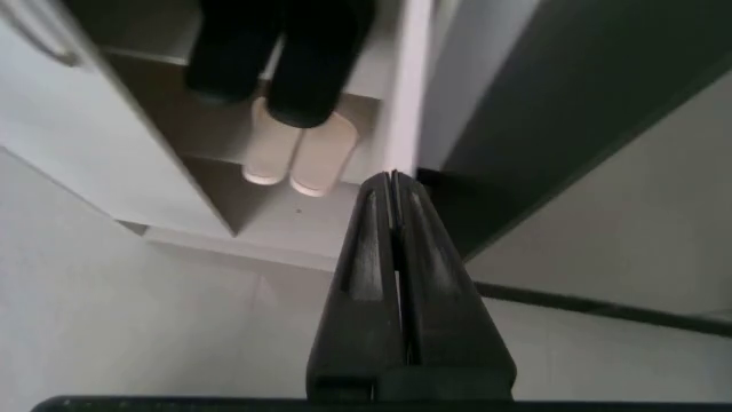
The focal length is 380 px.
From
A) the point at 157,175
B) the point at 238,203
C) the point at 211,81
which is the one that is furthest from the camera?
the point at 238,203

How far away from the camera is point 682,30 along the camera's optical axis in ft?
0.898

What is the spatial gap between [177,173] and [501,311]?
0.818 m

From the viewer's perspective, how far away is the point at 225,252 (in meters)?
0.896

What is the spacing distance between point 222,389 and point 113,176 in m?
0.481

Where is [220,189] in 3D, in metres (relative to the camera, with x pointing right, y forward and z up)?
(-0.332, 0.869, 0.036)

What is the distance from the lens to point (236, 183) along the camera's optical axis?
0.890 meters

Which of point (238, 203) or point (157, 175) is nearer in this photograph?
point (157, 175)

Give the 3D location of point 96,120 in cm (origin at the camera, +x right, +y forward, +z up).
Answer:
(-32.6, 45.5, 10.3)

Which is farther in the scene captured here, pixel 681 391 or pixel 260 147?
pixel 681 391

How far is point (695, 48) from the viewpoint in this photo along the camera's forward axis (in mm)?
259

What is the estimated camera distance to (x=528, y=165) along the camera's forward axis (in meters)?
0.503

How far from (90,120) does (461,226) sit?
0.631 m

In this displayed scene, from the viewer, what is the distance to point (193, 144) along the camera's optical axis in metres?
0.642

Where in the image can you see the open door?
[407,93]

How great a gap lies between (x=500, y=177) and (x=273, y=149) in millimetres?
375

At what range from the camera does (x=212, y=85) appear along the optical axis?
406 mm

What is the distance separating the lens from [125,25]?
459 millimetres
